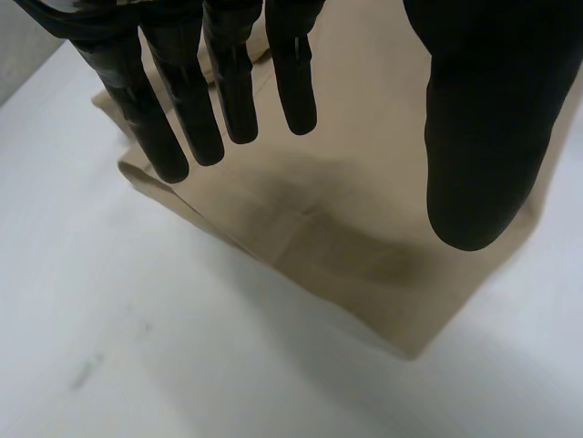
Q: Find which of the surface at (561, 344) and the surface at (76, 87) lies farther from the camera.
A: the surface at (76, 87)
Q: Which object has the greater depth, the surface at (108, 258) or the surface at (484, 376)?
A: the surface at (108, 258)
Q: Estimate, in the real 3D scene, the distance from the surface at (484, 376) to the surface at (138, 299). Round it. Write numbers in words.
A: twenty-one centimetres
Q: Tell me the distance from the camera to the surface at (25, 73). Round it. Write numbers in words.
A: sixty centimetres
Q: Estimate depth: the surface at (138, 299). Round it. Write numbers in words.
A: twenty-four centimetres
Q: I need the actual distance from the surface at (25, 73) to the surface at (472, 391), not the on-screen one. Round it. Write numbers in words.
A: seventy-six centimetres
